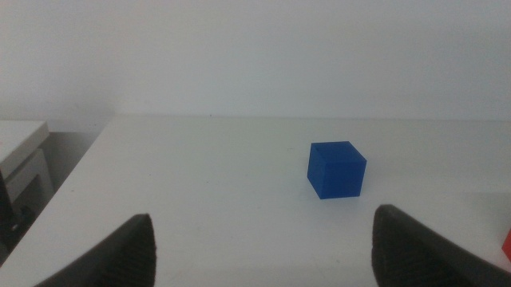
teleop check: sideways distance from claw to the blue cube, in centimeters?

Right 9 centimetres

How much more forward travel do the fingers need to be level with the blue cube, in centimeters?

Approximately 28 centimetres

